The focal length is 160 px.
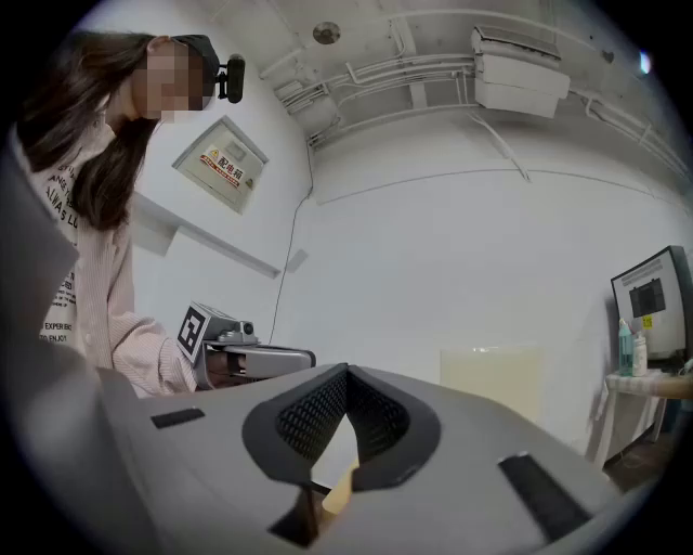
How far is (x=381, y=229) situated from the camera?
949 millimetres

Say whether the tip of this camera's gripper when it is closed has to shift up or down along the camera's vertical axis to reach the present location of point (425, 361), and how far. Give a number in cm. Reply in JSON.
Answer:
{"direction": "down", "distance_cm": 32.8}

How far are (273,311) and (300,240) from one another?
49.8cm

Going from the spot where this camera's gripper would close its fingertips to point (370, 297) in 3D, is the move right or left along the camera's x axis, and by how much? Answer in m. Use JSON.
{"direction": "right", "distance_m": 0.128}

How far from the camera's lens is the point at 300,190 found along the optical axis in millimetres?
1200

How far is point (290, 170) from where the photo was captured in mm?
1119

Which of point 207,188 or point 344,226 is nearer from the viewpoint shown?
point 207,188

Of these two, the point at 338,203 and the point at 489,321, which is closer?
the point at 489,321

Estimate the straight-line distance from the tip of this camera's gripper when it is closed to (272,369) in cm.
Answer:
8.7

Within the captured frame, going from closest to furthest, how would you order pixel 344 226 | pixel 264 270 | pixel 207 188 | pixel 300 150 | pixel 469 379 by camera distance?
pixel 469 379 → pixel 207 188 → pixel 264 270 → pixel 344 226 → pixel 300 150

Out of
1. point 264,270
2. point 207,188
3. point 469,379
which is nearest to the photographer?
point 469,379

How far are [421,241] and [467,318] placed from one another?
45.6cm

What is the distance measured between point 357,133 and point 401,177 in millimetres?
859

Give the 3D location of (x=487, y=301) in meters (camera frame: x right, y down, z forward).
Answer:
(0.659, 0.109, 0.629)

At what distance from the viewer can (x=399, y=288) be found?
81.1 centimetres

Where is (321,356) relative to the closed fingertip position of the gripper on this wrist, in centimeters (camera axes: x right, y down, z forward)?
(-14.1, 37.4, 73.9)

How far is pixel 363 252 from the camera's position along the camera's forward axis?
94.9 cm

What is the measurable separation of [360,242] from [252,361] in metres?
0.907

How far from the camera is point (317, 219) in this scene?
1.176 m

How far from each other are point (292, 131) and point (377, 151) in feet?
2.534

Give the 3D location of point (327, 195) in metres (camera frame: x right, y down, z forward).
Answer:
(-0.162, -0.662, 1.214)

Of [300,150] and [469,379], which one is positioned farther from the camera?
[300,150]

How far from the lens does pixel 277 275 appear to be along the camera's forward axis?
1013mm

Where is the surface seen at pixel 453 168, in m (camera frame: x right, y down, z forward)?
(0.723, -0.757, 0.883)

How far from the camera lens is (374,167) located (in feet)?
3.690

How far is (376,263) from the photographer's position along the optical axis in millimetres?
897

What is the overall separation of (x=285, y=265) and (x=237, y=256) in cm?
30.3
